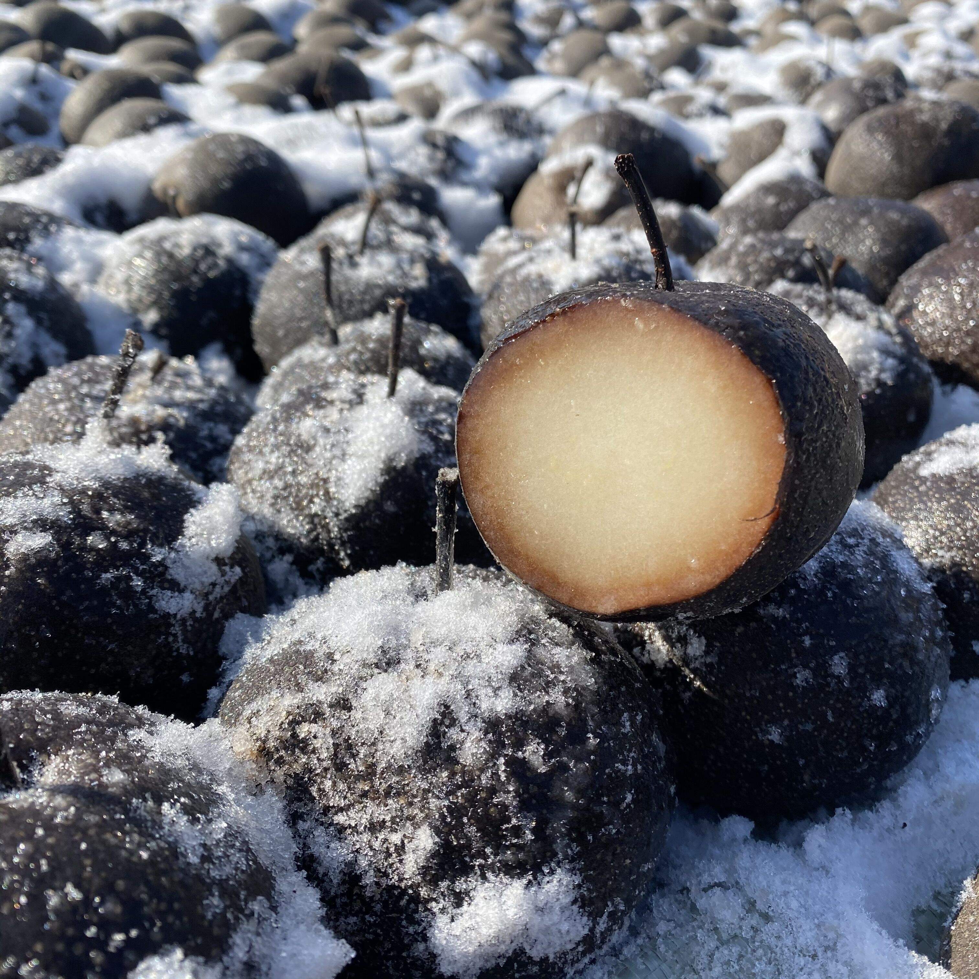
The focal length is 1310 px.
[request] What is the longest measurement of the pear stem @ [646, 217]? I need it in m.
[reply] About 0.025 metres.
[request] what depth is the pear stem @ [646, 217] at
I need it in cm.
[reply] About 22.5 centimetres.
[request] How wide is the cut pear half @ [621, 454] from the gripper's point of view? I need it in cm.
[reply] About 5.2 centimetres.
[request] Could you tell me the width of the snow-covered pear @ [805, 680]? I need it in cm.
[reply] About 5.7 centimetres.
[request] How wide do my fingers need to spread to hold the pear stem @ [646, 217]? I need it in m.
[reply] About 0.003 metres.
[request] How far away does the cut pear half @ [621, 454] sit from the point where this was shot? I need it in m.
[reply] About 0.211 metres.
